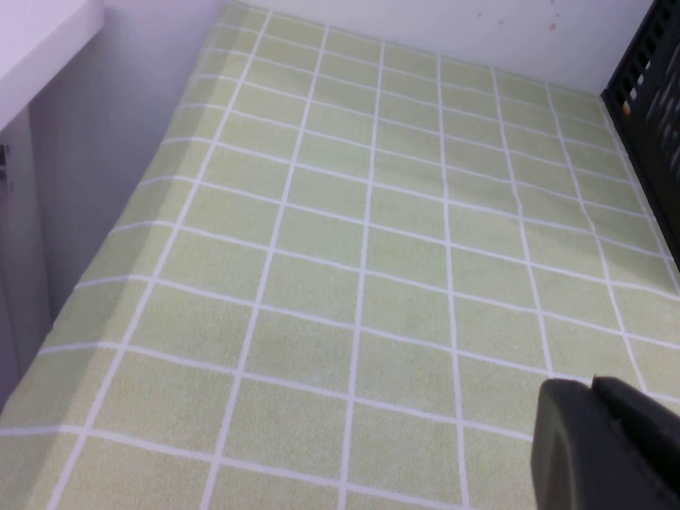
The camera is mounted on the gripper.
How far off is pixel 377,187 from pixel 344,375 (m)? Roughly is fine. approx 0.14 m
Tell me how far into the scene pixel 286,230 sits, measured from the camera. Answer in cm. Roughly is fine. 33 cm or so.
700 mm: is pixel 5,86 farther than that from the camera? No.
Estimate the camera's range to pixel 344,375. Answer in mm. It's 274 mm away.
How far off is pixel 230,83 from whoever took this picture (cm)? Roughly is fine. The depth is 43 cm.
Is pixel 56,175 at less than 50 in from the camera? Yes.
